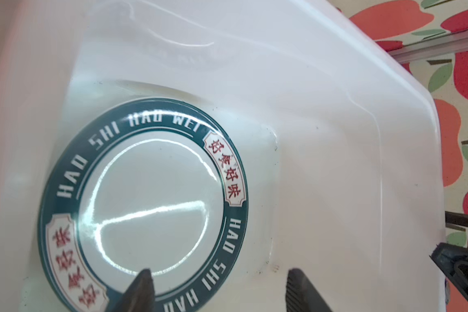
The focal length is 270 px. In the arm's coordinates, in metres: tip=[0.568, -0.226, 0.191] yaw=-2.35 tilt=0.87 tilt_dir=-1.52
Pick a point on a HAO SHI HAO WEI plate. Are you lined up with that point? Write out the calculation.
HAO SHI HAO WEI plate: pixel (146, 200)
Spot straight below the gripper: (93, 216)
Error right in the image ≈ 0.045 m
Error up in the image ≈ 0.008 m
Image right, in the arm's axes = (cos(yaw), sin(yaw)) = (cos(-2.35), sin(-2.35)) = (-0.703, -0.711)
Image up, in the arm's axes = (-sin(yaw), cos(yaw)) = (0.711, -0.703)
Move = error right * image right + error up * image up = 0.045 * (-0.703, -0.711) + 0.008 * (0.711, -0.703) = (-0.026, -0.038) m
Goal = tip + move = (0.568, -0.226) + (-0.026, -0.038) = (0.542, -0.264) m
Length of the move = sqrt((-0.026)^2 + (-0.038)^2) = 0.046 m
Lined up (within 0.02 m)? 0.046 >= 0.02, so no
